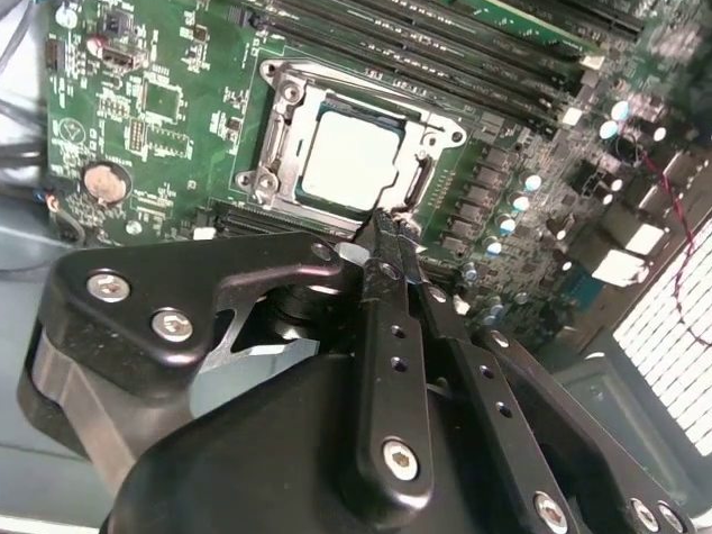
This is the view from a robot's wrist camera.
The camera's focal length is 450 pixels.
Please compare pixel x=69, y=462 and pixel x=483, y=159 and say which is nearer to the camera. Answer: pixel x=69, y=462
Relative to the camera, is pixel x=396, y=132 nearer than pixel x=456, y=361? Reply YES or NO. Answer: NO
What depth would a depth sensor at the camera report for pixel x=262, y=26 in cm? Answer: approximately 18.8 centimeters
What's the range from the camera to pixel x=82, y=245 in cm? Answer: approximately 23.0 centimeters
Along the viewing direction, how far away is pixel x=38, y=80 in cm? Answer: approximately 21.4 centimeters
Can you estimate how far pixel x=262, y=26 is from pixel x=483, y=159 in cm? Answer: approximately 12.0 centimeters
